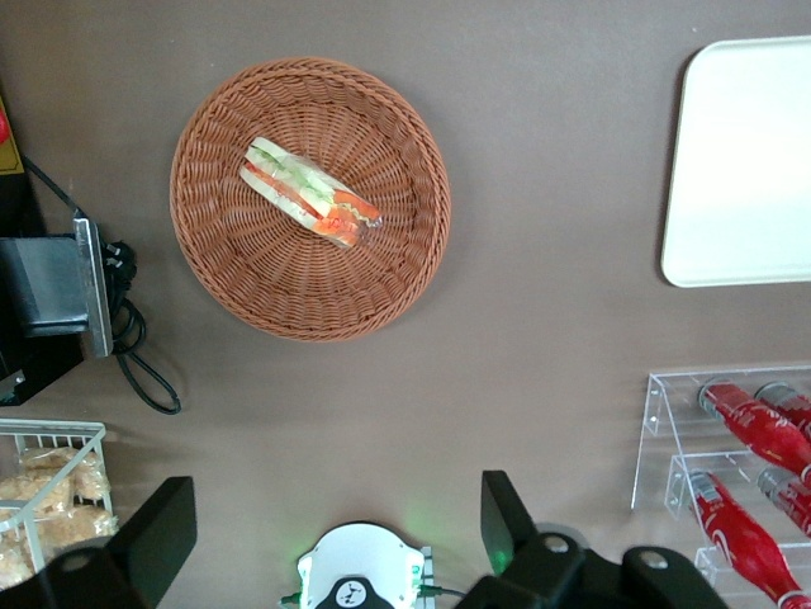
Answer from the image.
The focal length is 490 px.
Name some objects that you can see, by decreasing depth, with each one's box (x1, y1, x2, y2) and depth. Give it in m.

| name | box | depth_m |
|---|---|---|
| clear acrylic rack | [631, 364, 811, 609] | 0.664 |
| white wire basket | [0, 419, 113, 571] | 0.654 |
| plastic-wrapped bread | [37, 505, 118, 560] | 0.644 |
| plastic-wrapped bread | [20, 447, 110, 501] | 0.633 |
| plastic-wrapped bread | [0, 469, 73, 520] | 0.611 |
| round brown wicker basket | [171, 58, 451, 341] | 0.583 |
| white rectangular tray | [661, 37, 811, 287] | 0.571 |
| red bottle | [699, 381, 811, 483] | 0.524 |
| red bottle | [689, 471, 811, 609] | 0.484 |
| wrapped sandwich | [239, 137, 381, 247] | 0.449 |

